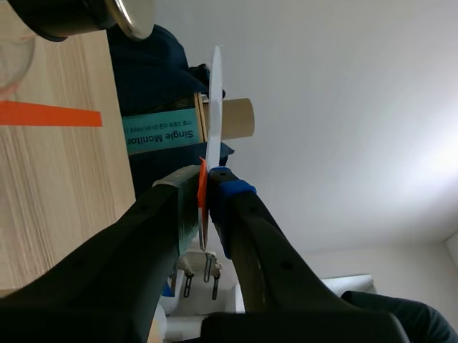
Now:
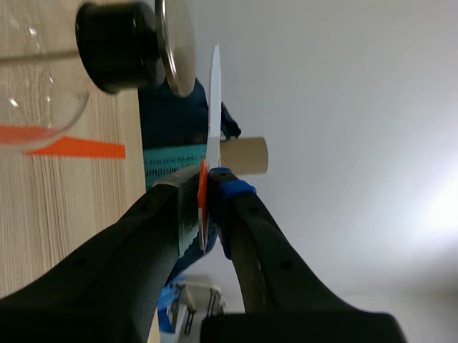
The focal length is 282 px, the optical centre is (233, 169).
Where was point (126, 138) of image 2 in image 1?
[100, 103]
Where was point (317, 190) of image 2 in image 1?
[307, 152]
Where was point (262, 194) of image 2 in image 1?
[252, 158]
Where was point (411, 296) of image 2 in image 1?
[397, 250]
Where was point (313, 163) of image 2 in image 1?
[302, 125]
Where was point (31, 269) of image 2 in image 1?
[4, 246]
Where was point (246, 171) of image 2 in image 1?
[231, 135]
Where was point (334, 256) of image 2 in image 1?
[325, 216]
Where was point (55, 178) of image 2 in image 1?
[21, 148]
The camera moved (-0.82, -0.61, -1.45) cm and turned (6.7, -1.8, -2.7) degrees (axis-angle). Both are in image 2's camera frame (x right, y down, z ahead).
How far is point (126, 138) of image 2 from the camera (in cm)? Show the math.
Match in image 1: (100, 103)
Lens distortion: small
With the camera's turn undone = (100, 103) rotated by (-6.7, 1.8, 2.7) degrees = (116, 132)
Disparity in x = 116 − 126 = -10 px
Pixels from centre = 116 − 233 = -117 px
Depth = (focal length × move right − pixels from centre × move ahead) ÷ disparity = (282 × (-0.82) − (-117) × (-1.45)) ÷ (-10) = (-231.24 − 169.65) ÷ (-10) = -400.89 ÷ (-10) = 40.1 cm
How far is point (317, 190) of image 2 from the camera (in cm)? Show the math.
Match in image 1: (307, 152)
Lens distortion: small
With the camera's turn undone = (307, 152) rotated by (-6.7, 1.8, 2.7) degrees = (317, 189)
Disparity in y = 189 − 190 = -1 px, too small to triangulate
Depth ≈ 131.8 cm
